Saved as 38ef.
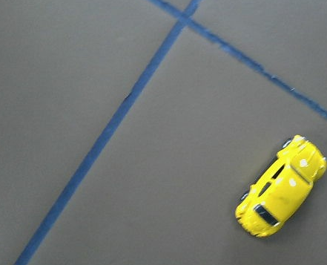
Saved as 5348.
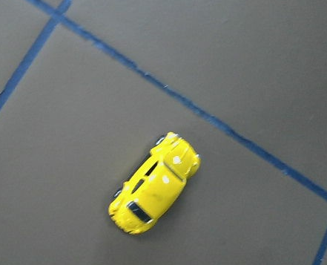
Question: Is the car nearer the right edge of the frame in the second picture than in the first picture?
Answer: No.

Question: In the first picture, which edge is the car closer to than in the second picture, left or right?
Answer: Right.

